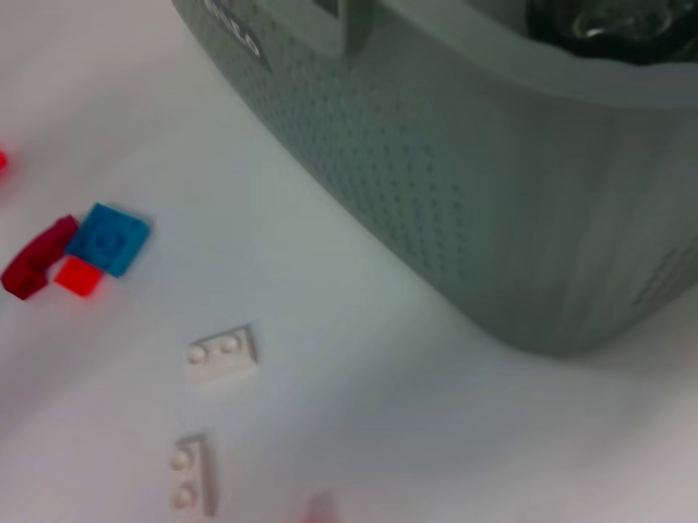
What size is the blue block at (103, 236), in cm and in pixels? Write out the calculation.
True span ≈ 3.4 cm
Edge pixels: (81, 226), (136, 252)
Apparent span = sqrt((136 - 81)^2 + (252 - 226)^2) = 61 px
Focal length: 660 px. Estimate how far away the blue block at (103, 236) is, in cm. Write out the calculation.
Depth = focal length * true span / apparent span = 660 * 3.4 / 61 = 36.8 cm
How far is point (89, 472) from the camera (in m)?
0.306
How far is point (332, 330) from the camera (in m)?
0.311
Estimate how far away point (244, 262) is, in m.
0.336
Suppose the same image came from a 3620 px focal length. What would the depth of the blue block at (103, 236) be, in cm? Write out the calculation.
Depth = focal length * true span / apparent span = 3620 * 3.4 / 61 = 201.8 cm
